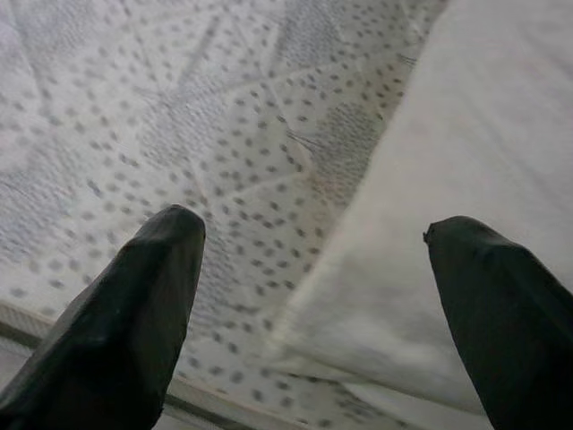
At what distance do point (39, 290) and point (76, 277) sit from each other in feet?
0.089

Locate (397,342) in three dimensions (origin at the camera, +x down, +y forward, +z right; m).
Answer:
(0.069, 0.196, 0.058)

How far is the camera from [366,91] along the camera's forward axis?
1.199 ft

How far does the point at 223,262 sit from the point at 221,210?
1.71 inches

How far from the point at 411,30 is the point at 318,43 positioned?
11.0 centimetres

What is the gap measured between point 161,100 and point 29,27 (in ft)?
0.490

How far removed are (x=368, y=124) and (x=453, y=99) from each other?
0.419ft

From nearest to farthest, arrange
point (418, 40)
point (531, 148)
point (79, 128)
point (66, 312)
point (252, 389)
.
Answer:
point (66, 312), point (531, 148), point (252, 389), point (79, 128), point (418, 40)

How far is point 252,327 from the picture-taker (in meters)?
0.282

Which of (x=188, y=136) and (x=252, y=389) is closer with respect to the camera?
(x=252, y=389)

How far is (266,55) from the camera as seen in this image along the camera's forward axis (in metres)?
0.362

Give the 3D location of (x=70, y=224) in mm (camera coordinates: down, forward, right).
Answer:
(9, 292, -176)

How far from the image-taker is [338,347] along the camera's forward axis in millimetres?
211

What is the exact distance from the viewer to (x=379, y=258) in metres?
0.206

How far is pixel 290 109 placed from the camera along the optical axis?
0.346 m

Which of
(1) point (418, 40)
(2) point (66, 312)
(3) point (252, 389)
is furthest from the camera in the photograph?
(1) point (418, 40)

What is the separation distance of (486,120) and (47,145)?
1.103ft

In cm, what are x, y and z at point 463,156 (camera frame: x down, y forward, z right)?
(-3.2, 20.2, 9.7)

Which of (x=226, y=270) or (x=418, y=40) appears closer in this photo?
(x=226, y=270)

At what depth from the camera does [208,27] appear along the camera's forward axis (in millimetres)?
365

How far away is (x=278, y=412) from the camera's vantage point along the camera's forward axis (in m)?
0.267

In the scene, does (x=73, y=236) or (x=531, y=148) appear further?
(x=73, y=236)

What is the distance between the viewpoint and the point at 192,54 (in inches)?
13.91
